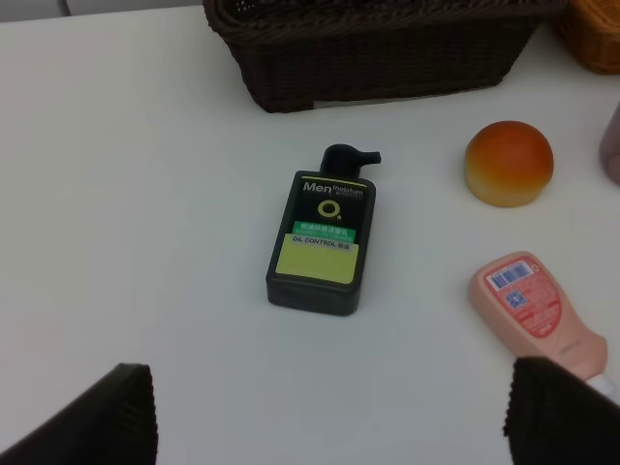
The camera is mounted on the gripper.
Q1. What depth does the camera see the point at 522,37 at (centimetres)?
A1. 49.2 cm.

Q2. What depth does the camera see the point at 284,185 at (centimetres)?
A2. 48.7 cm.

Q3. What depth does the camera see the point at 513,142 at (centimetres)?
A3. 44.9 cm.

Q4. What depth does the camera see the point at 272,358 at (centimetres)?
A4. 39.6 cm.

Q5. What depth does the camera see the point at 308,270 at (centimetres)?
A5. 39.3 cm.

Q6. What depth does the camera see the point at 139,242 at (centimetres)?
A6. 45.1 cm.

